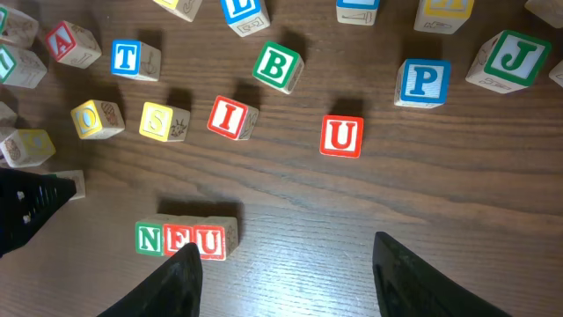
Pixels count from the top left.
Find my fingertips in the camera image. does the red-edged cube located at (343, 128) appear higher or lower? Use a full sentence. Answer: In the camera image, the red-edged cube located at (343, 128) appears higher than the fingertips.
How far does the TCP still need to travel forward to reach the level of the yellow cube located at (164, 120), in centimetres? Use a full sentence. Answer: The forward distance from the fingertips along the approach axis to the yellow cube located at (164, 120) is 16.9 centimetres.
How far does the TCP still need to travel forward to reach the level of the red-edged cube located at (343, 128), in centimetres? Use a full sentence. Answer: The forward distance from the fingertips along the approach axis to the red-edged cube located at (343, 128) is 13.3 centimetres.
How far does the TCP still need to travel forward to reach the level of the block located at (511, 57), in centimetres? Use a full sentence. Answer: The forward distance from the fingertips along the approach axis to the block located at (511, 57) is 12.6 centimetres.
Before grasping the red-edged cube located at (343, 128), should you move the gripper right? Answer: yep
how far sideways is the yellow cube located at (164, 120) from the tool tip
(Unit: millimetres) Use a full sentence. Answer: The off-center distance of the yellow cube located at (164, 120) from the gripper centerline is 101 millimetres to the left.
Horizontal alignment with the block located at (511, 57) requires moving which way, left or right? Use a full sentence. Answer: Relative to the end effector, the block located at (511, 57) falls on the right.
